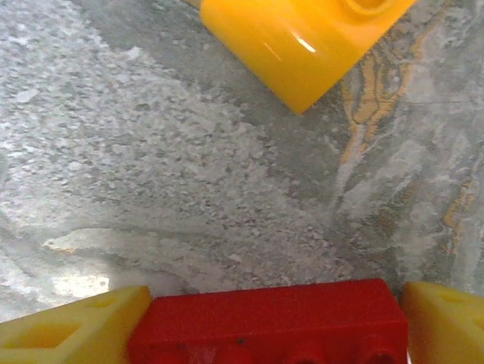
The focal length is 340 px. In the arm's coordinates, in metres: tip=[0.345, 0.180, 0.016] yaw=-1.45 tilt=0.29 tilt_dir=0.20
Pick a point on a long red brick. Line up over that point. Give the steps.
Long red brick: pixel (268, 323)
Going straight down, the gripper lands at: (277, 300)
Error right in the image ≈ -0.002 m
Error up in the image ≈ 0.003 m
Image right, in the arm's axes = (cos(yaw), sin(yaw)) = (cos(-1.45), sin(-1.45)) = (0.121, -0.993)
Image up, in the arm's axes = (-sin(yaw), cos(yaw)) = (0.993, 0.121)
Move = error right × image right + error up × image up = -0.002 × (0.121, -0.993) + 0.003 × (0.993, 0.121) = (0.003, 0.002) m
Goal = tip + move = (0.345, 0.180) + (0.003, 0.002) = (0.348, 0.182) m
Length of the move = √(0.003² + 0.002²) = 0.004 m
Lined up before moving (within 0.02 m)? 0.004 < 0.02, so yes
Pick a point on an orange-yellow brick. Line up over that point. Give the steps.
Orange-yellow brick: pixel (315, 15)
Going straight down, the gripper lands at: (277, 300)
Error right in the image ≈ 0.009 m
Error up in the image ≈ 0.068 m
Image right, in the arm's axes = (cos(yaw), sin(yaw)) = (cos(-1.45), sin(-1.45)) = (0.121, -0.993)
Image up, in the arm's axes = (-sin(yaw), cos(yaw)) = (0.993, 0.121)
Move = error right × image right + error up × image up = 0.009 × (0.121, -0.993) + 0.068 × (0.993, 0.121) = (0.069, -0.001) m
Goal = tip + move = (0.345, 0.180) + (0.069, -0.001) = (0.414, 0.179) m
Length of the move = √(0.069² + (-0.001)²) = 0.069 m
Lined up before moving (within 0.02 m)? 0.069 ≥ 0.02, so no
